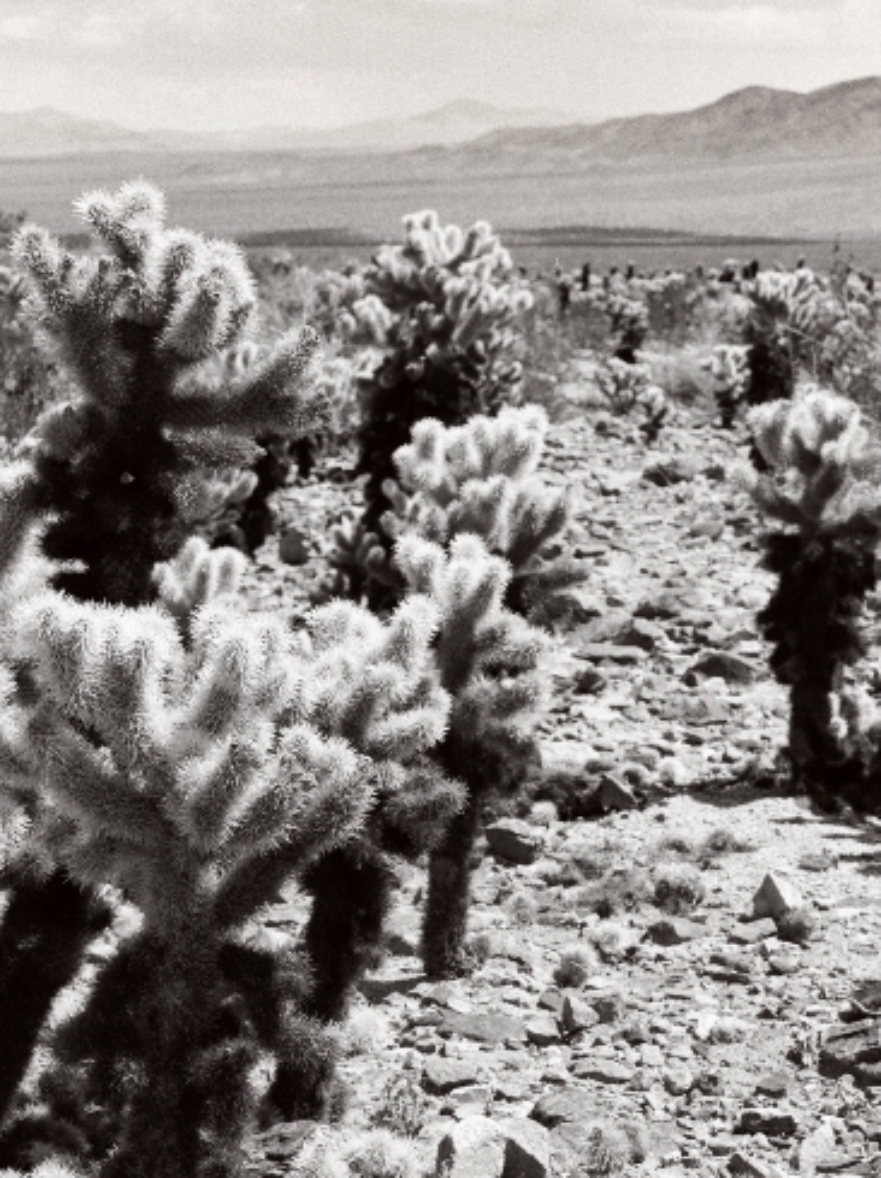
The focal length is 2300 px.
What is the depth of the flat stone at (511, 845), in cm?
752.3
